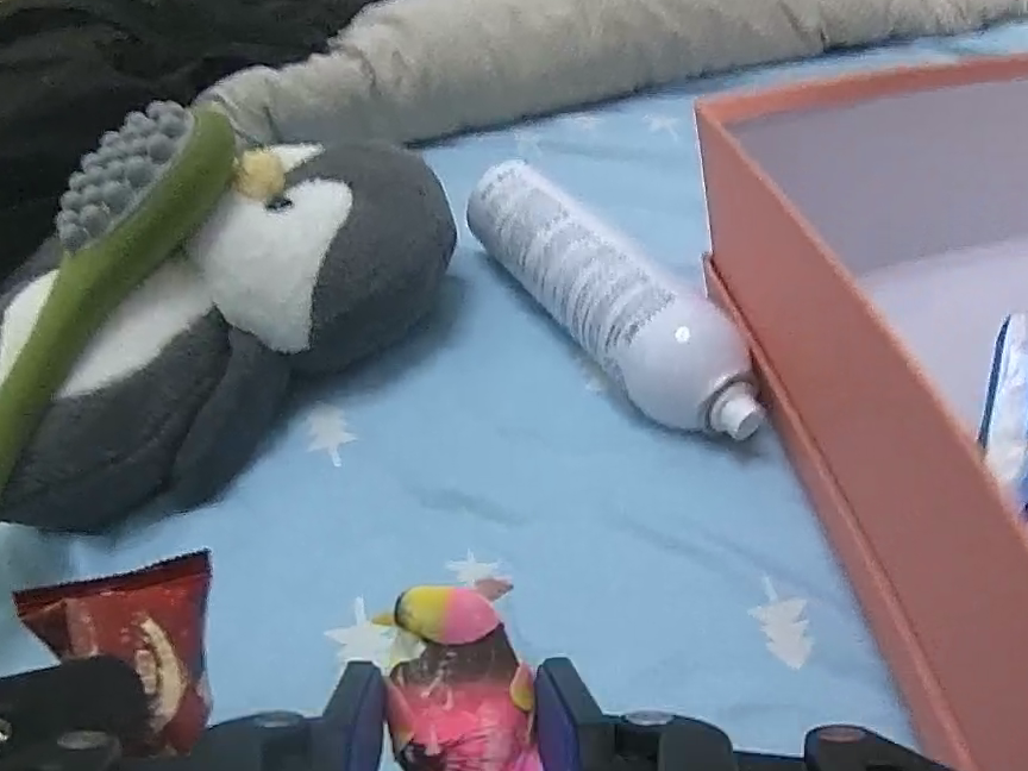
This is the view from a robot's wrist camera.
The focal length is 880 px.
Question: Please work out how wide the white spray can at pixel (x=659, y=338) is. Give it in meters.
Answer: 0.054 meters

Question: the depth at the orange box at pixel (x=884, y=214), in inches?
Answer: 16.3 inches

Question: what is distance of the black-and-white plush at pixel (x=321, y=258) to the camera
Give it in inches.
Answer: 16.8 inches

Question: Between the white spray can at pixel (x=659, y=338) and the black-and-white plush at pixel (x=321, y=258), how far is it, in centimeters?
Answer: 17.0 centimeters

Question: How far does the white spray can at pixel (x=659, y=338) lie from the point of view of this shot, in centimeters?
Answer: 37.9 centimeters

